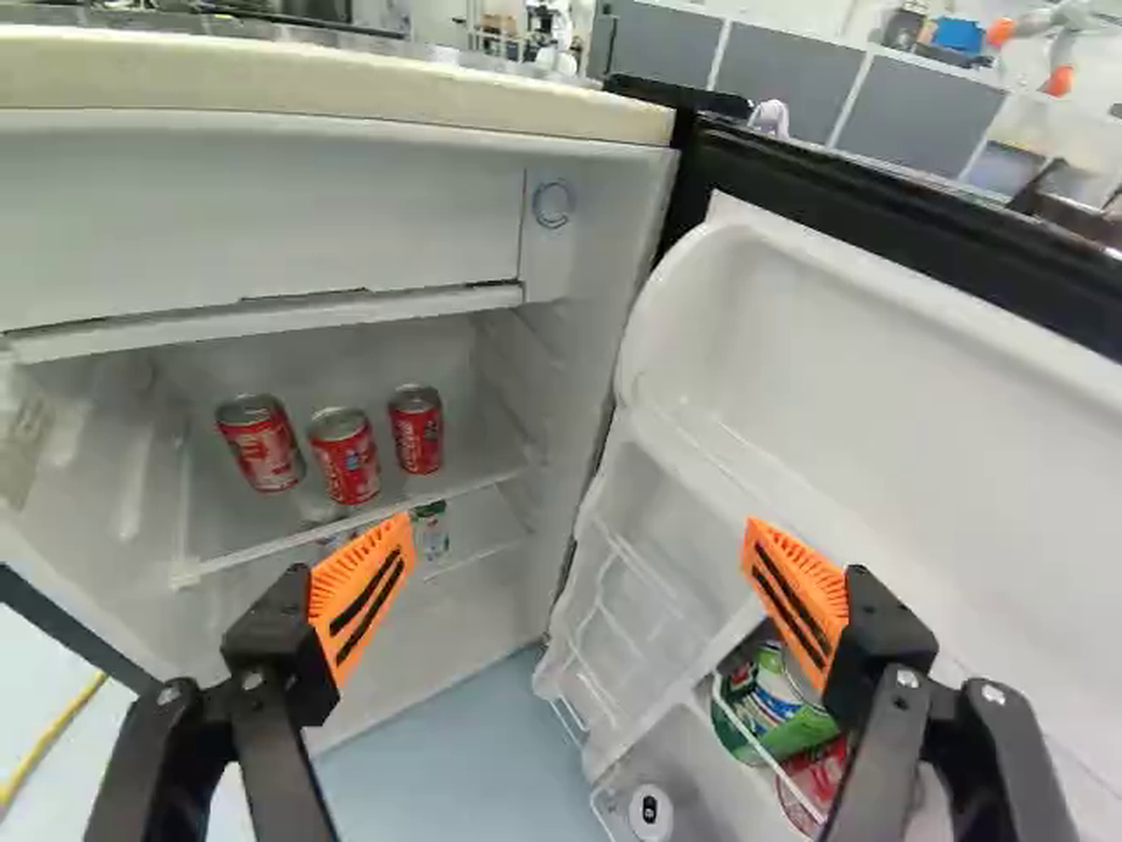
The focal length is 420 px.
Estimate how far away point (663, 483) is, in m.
0.35
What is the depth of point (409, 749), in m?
0.62
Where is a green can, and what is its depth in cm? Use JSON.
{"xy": [768, 693], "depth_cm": 29.0}
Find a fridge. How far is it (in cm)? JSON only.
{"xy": [688, 325], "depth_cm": 28.2}
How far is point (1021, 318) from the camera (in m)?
0.17
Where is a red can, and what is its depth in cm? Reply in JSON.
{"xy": [414, 407], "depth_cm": 46.4}
